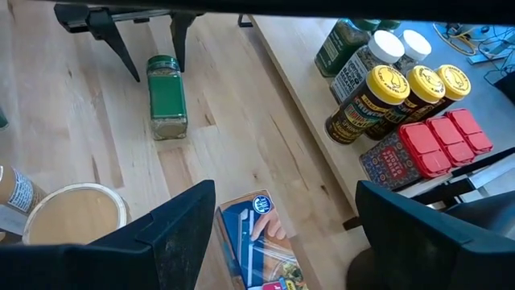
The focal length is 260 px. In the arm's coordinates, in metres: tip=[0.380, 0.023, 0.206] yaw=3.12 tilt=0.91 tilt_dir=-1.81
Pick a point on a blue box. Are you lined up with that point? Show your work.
Blue box: pixel (257, 242)
Where the gripper would land if lowered straight down: (217, 256)
Error right in the picture ≈ 0.031 m
Error up in the picture ≈ 0.008 m
Picture right, in the arm's axes = (cos(yaw), sin(yaw)) = (cos(3.12), sin(3.12)) = (-1.000, 0.022)
Picture up, in the arm's axes = (-sin(yaw), cos(yaw)) = (-0.022, -1.000)
Move = error right × picture right + error up × picture up = 0.031 × (-1.000, 0.022) + 0.008 × (-0.022, -1.000) = (-0.031, -0.007) m
Target = tip + move = (0.380, 0.023) + (-0.031, -0.007) = (0.349, 0.016) m
Distance to move = √((-0.031)² + (-0.007)²) = 0.032 m
Lined up (within 0.02 m)? 0.032 ≥ 0.02, so no
